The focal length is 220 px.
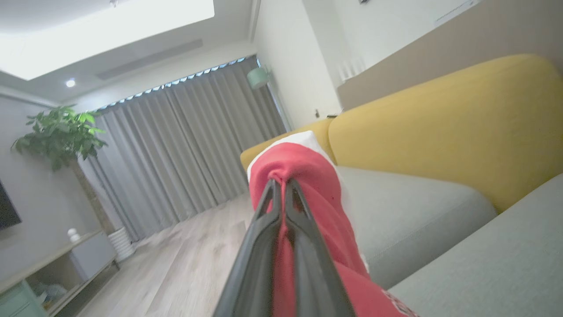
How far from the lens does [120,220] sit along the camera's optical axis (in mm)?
3131

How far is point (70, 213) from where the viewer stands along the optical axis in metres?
2.319

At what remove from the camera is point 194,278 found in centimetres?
148.8

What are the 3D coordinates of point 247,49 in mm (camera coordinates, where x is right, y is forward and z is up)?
(-537, 3359, 1871)

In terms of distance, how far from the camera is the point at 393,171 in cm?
106.7

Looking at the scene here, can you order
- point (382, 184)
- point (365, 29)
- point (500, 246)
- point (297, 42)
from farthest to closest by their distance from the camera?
point (297, 42) > point (365, 29) > point (382, 184) > point (500, 246)

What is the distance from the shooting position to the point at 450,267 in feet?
1.261

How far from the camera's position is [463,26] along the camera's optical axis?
0.811 metres

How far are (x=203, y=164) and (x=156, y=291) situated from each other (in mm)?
2126

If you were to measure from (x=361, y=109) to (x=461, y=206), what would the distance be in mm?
752

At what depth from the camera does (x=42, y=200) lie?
204.1 cm

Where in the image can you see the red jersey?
[303,175]

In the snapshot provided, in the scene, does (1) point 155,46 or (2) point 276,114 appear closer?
(1) point 155,46

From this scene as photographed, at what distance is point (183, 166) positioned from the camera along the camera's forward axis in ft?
10.889

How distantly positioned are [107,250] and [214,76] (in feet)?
8.816

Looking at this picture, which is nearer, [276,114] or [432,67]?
[432,67]

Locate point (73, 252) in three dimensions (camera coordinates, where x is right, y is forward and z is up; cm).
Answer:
(-178.2, 174.5, -72.1)

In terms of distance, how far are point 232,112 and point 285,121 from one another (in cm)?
85.6
